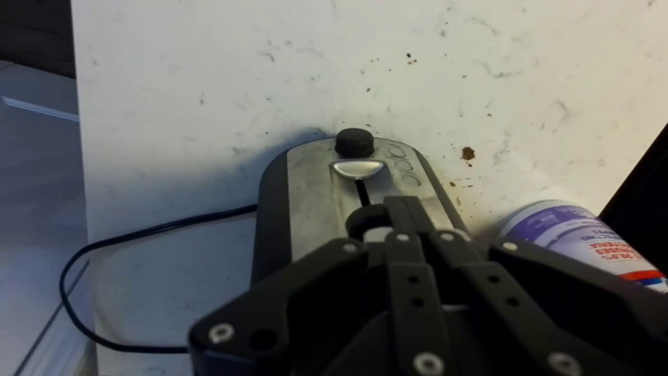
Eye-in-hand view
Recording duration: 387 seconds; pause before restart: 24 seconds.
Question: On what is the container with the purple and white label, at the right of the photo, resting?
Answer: The container is resting on a pale, speckled countertop.

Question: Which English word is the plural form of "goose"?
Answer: The plural form of "goose" is "geese".

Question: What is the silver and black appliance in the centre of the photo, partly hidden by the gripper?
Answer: A toaster

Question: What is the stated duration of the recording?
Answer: The stated duration of the recording is 387 seconds.

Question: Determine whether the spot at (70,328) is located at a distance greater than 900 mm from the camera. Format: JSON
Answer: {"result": false}

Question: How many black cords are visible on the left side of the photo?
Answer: There is one black cord visible.

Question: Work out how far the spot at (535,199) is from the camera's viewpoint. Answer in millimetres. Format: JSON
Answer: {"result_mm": 379}

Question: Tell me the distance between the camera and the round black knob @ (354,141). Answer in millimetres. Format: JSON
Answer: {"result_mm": 286}

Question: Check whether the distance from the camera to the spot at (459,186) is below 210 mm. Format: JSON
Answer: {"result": false}

